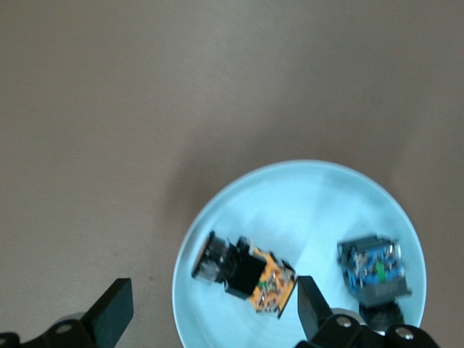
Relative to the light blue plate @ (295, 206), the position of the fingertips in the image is lower.
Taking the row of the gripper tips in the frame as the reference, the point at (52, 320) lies below it.
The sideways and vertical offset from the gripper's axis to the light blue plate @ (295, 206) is 5.7 cm right and 3.5 cm up.
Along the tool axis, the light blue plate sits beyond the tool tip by 5.4 cm.
